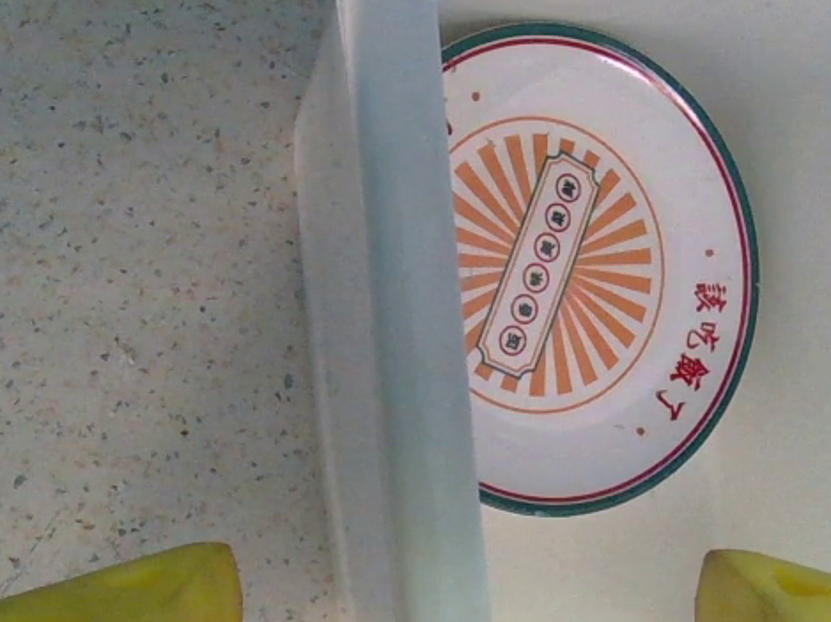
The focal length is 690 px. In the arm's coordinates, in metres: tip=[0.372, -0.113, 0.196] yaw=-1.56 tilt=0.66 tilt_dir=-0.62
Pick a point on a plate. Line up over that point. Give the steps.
Plate: pixel (608, 243)
Where the gripper would land: (454, 577)
Error right in the picture ≈ 0.123 m
Error up in the picture ≈ 0.077 m
Picture right, in the arm's axes = (cos(yaw), sin(yaw)) = (cos(-1.56), sin(-1.56)) = (0.011, -1.000)
Picture up, in the arm's axes = (-sin(yaw), cos(yaw)) = (1.000, 0.011)
Move = error right × picture right + error up × picture up = 0.123 × (0.011, -1.000) + 0.077 × (1.000, 0.011) = (0.078, -0.122) m
Goal = tip + move = (0.372, -0.113) + (0.078, -0.122) = (0.450, -0.235) m
Distance to move = √(0.078² + (-0.122)²) = 0.145 m
Lined up already (within 0.02 m)? 0.145 ≥ 0.02, so no
